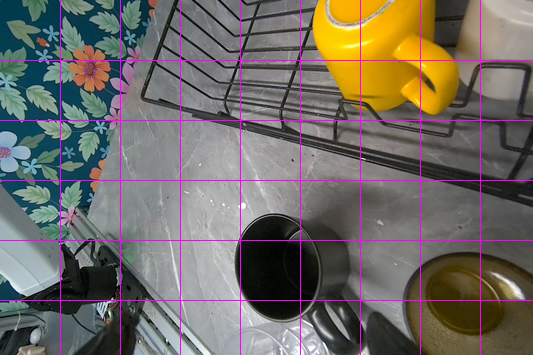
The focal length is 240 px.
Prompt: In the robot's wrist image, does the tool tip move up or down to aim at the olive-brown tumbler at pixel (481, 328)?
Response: down

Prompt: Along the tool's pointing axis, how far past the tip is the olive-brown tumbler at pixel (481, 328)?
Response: about 2.3 inches

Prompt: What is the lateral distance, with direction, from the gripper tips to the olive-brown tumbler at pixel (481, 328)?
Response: right: 7.3 inches

